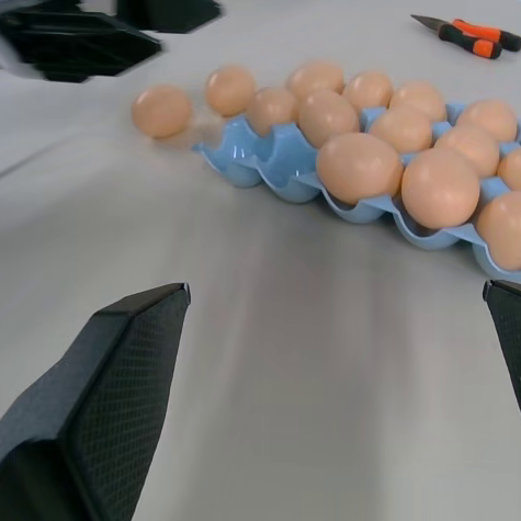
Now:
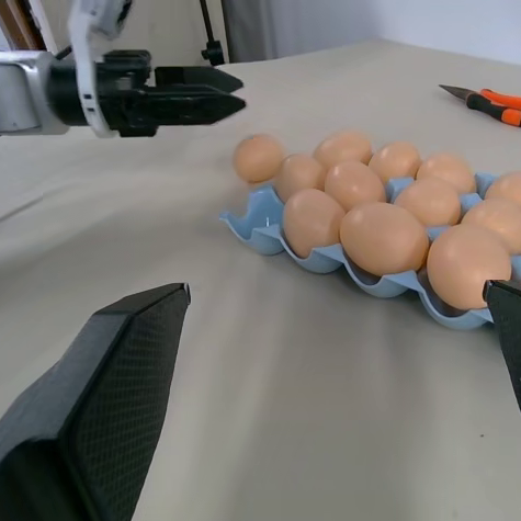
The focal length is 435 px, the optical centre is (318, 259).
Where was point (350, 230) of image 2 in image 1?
[326, 161]
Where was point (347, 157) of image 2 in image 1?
[320, 87]
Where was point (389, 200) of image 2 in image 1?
[363, 129]
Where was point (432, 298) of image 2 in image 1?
[407, 220]
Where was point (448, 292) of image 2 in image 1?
[421, 213]
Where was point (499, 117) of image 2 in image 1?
[470, 49]
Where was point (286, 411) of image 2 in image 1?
[272, 327]
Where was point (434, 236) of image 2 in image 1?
[408, 161]
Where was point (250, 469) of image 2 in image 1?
[242, 378]
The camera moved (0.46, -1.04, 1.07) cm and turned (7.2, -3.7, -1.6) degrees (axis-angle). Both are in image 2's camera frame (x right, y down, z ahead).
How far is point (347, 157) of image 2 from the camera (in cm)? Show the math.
In image 1: (320, 87)
Lens distortion: small
With the camera's turn undone = (320, 87) rotated by (-7.2, 3.7, 1.6) degrees = (351, 148)
Parallax in y = 148 - 157 = -9 px, too small to triangulate
Depth ≈ 34.8 cm
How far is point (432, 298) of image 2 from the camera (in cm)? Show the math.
In image 1: (407, 220)
Lens distortion: small
With the camera's turn undone = (407, 220) rotated by (-7.2, 3.7, 1.6) degrees = (437, 278)
Parallax in y = 278 - 298 = -20 px
Pixels from centre = 278 - 259 = 19 px
Depth = (focal length × move down - pixels from centre × move ahead) / parallax = (435 × (-1.04) - 19 × 1.07) / (-20) = (-452.4 - 20.33) / (-20) = -472.73 / (-20) = 23.6 cm
